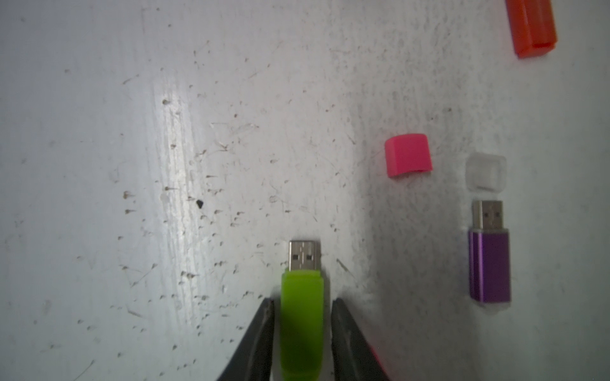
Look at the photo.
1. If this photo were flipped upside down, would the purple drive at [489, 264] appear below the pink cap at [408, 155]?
No.
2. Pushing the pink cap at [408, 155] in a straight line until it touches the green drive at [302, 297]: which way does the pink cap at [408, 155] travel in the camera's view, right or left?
Left.
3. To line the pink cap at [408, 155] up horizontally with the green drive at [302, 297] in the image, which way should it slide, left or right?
Left.
